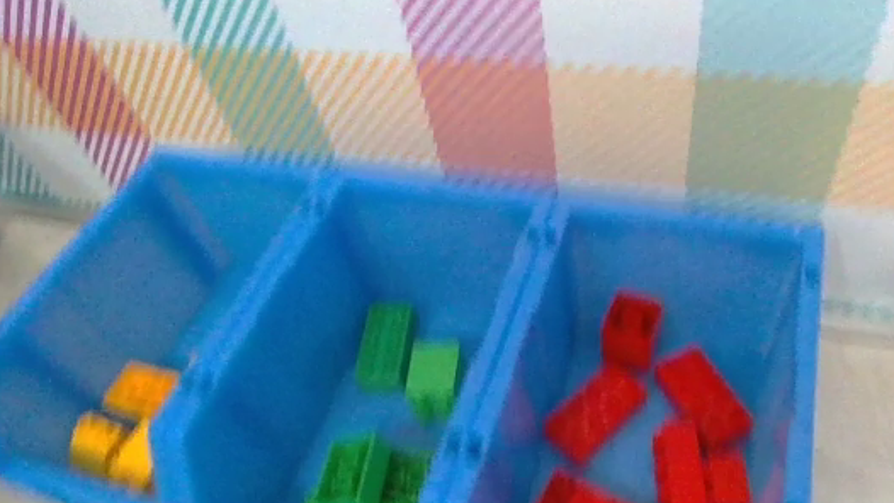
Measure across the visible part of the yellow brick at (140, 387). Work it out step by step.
Physical size ≈ 3.8 cm
Opposite edges: (126, 417), (151, 366)
Size in pixels = √((151 − 126)² + (417 − 366)²) = 57 px
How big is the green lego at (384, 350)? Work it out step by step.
Physical size ≈ 6.7 cm
Opposite edges: (376, 391), (394, 302)
Size in pixels = √((394 − 376)² + (391 − 302)²) = 91 px
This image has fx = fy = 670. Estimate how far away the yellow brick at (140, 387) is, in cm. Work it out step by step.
Depth = focal length × physical size ÷ size in pixels = 670 × 3.8 ÷ 57 = 44.7 cm
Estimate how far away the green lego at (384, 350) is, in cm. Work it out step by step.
Depth = focal length × physical size ÷ size in pixels = 670 × 6.7 ÷ 91 = 49.3 cm
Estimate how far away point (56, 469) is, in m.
0.438
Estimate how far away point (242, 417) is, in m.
0.379
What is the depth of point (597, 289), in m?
0.439
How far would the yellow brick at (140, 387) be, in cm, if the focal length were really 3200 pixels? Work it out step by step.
Depth = focal length × physical size ÷ size in pixels = 3200 × 3.8 ÷ 57 = 213.3 cm
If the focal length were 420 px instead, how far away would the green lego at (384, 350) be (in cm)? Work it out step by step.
Depth = focal length × physical size ÷ size in pixels = 420 × 6.7 ÷ 91 = 30.9 cm
